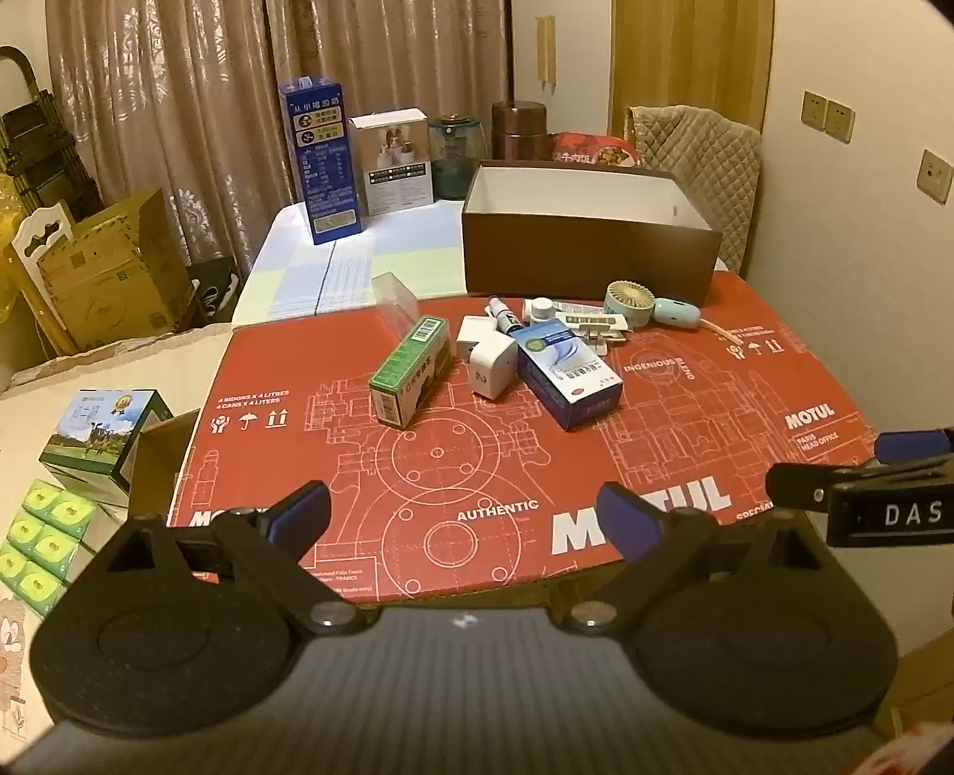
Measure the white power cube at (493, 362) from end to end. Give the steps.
Real size ≈ 6.5 cm
Opposite edges: (485, 397), (500, 333)
Size in the image = √((500 − 485)² + (397 − 333)²) = 66 px
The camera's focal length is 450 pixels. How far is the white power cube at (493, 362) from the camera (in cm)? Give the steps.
Distance from the camera = focal length × real size / size in the image = 450 × 6.5 / 66 = 44.3 cm
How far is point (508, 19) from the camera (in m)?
1.242
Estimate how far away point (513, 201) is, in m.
0.736
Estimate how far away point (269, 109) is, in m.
1.330
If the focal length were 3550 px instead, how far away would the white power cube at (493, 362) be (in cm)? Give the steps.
Distance from the camera = focal length × real size / size in the image = 3550 × 6.5 / 66 = 349.6 cm
